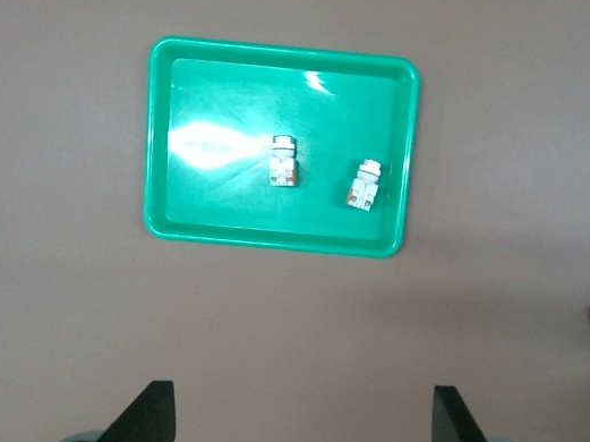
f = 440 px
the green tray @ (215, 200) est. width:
34 centimeters
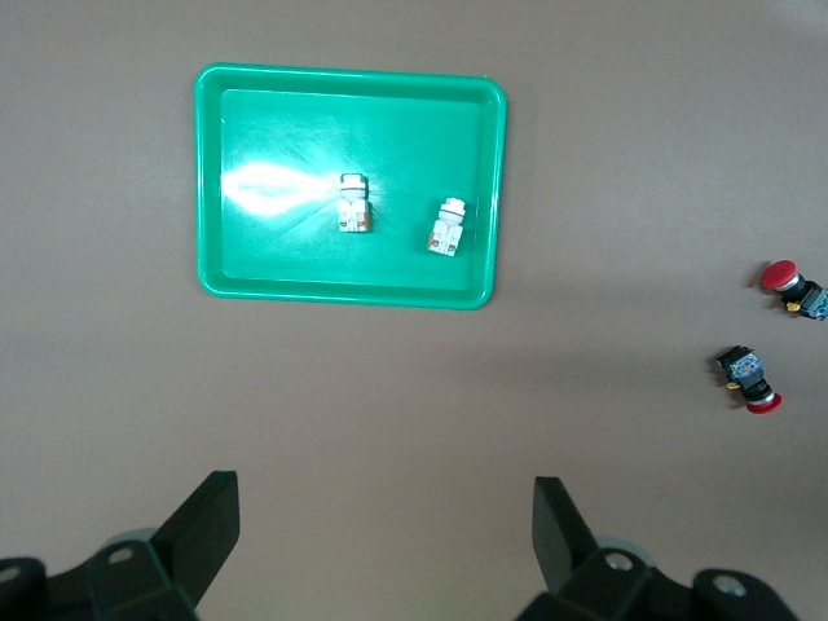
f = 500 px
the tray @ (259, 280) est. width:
34 centimeters
